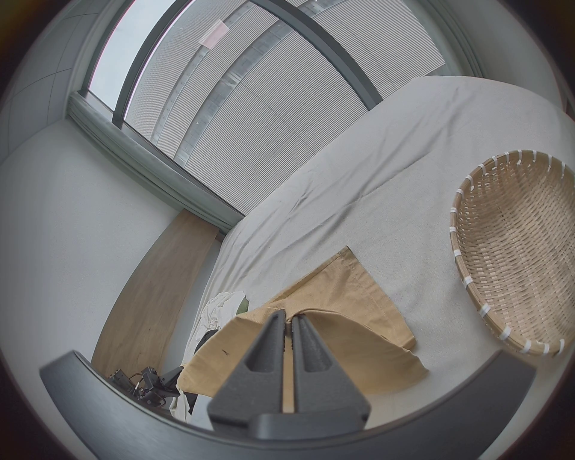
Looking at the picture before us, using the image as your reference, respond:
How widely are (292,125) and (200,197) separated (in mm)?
907

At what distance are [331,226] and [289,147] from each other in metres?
0.857

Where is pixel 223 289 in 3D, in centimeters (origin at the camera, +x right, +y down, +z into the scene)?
(-32.4, 30.0, 73.1)

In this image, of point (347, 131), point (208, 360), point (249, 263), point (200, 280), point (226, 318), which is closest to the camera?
point (208, 360)

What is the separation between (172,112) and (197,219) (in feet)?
3.082

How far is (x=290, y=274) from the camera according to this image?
0.432 metres

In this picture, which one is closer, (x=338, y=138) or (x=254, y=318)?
(x=254, y=318)

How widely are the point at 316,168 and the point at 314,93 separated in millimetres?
572

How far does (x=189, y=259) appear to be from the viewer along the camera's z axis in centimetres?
106.0

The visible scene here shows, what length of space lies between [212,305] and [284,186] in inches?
30.42

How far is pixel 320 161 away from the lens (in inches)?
30.48

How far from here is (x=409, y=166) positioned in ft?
1.018

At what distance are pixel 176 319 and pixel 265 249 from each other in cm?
77.8

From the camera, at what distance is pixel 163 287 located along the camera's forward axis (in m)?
0.814

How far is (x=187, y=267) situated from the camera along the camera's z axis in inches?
40.07

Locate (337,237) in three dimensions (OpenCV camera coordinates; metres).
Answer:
(0.126, 0.016, 0.378)

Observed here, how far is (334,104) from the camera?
2.745ft

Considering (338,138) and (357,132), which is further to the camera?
(338,138)

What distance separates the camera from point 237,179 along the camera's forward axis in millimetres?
1210

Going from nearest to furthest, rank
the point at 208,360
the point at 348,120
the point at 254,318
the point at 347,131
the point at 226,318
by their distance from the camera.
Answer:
the point at 254,318 < the point at 208,360 < the point at 226,318 < the point at 347,131 < the point at 348,120

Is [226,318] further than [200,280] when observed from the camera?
No

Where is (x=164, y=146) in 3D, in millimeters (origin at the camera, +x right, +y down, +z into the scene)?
(-1062, -726, 1030)

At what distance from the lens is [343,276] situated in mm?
290
